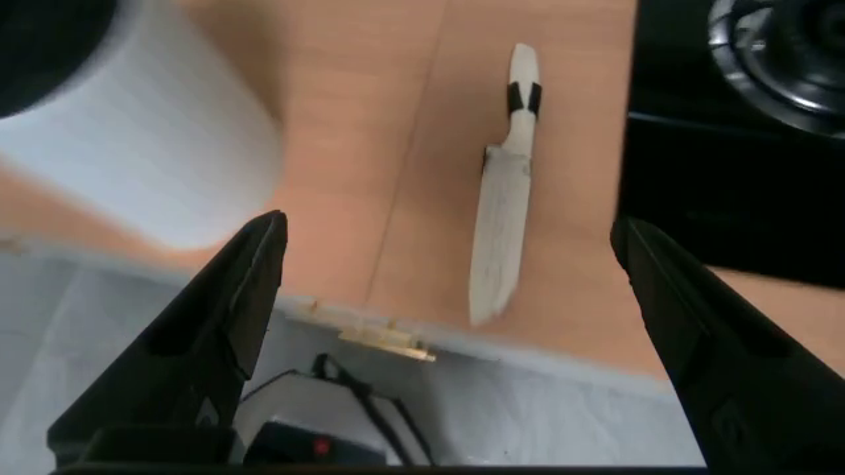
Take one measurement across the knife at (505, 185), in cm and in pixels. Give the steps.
Actual size ≈ 4.1 cm
Opposite edges: (480, 182), (530, 189)
Size in pixels = √((530 - 480)² + (189 - 182)²) = 50 px
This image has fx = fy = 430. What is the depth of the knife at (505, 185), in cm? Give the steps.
Distance = focal length · actual size / size in pixels = 430 · 4.1 / 50 = 35.3 cm
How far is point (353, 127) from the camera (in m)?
0.397
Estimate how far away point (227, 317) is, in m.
0.086
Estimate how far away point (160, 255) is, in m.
0.380
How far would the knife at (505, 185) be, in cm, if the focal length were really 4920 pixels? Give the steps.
Distance = focal length · actual size / size in pixels = 4920 · 4.1 / 50 = 403.4 cm
